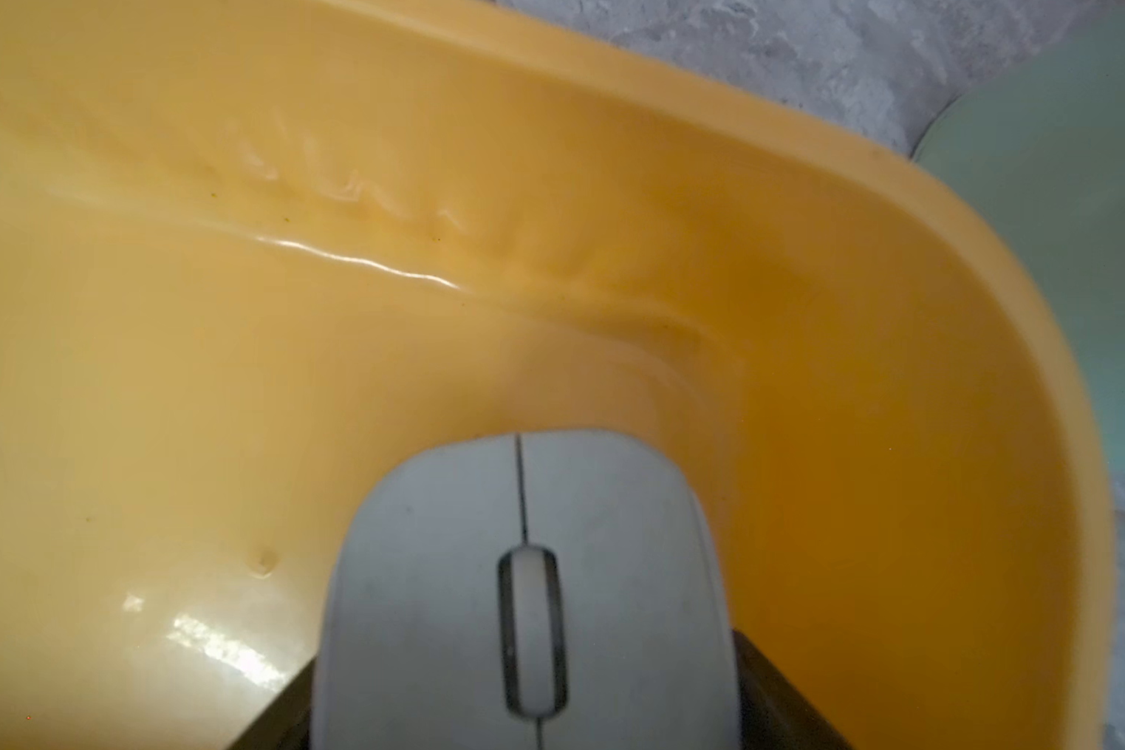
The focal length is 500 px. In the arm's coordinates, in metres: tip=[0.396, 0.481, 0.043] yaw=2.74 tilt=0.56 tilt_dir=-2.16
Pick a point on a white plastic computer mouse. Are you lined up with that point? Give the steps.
White plastic computer mouse: pixel (504, 554)
Where the gripper would land: (535, 615)
Error right in the picture ≈ -0.009 m
Error up in the picture ≈ 0.023 m
Picture right, in the arm's axes = (cos(yaw), sin(yaw)) = (cos(2.74), sin(2.74)) = (-0.920, 0.391)
Picture up, in the arm's axes = (-sin(yaw), cos(yaw)) = (-0.391, -0.920)
Move = error right × picture right + error up × picture up = -0.009 × (-0.920, 0.391) + 0.023 × (-0.391, -0.920) = (-0.001, -0.025) m
Goal = tip + move = (0.396, 0.481) + (-0.001, -0.025) = (0.395, 0.456) m
Distance to move = √((-0.001)² + (-0.025)²) = 0.025 m
Lined up (within 0.02 m)? 0.025 ≥ 0.02, so no
